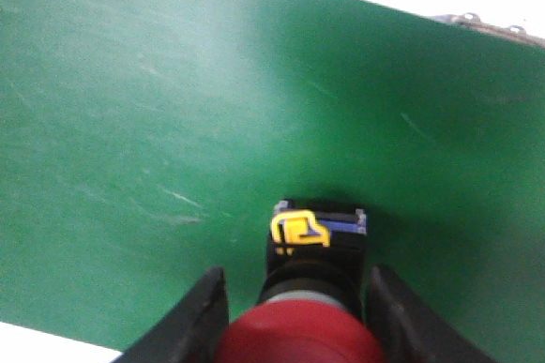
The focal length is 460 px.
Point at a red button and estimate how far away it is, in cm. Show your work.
Location: (295, 355)
Edges: (215, 356), (384, 356)
Span in pixels = 384 - 215 = 169 px
True span ≈ 3.4 cm
Distance from the camera = focal length · true span / span in pixels = 460 · 3.4 / 169 = 9.3 cm
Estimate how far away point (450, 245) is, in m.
0.169
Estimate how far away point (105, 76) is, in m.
0.156
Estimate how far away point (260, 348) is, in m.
0.089
